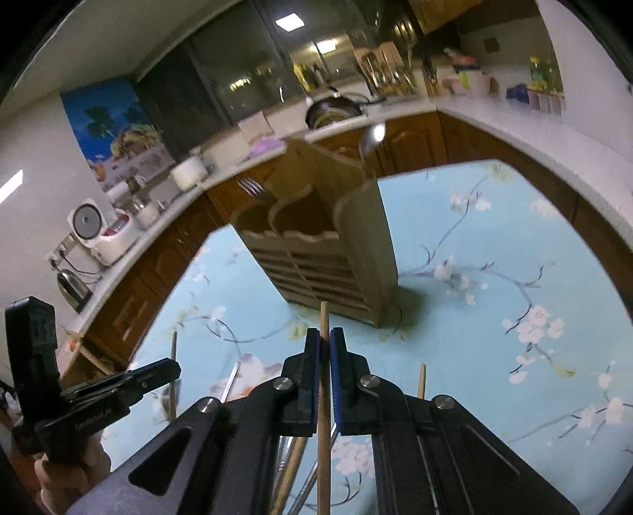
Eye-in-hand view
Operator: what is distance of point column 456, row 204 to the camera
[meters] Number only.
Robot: 0.337
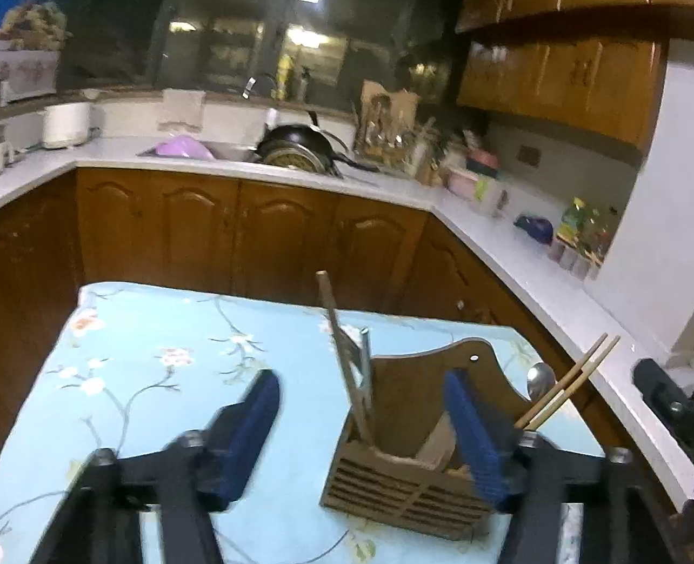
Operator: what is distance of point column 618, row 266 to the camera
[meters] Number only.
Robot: 0.702
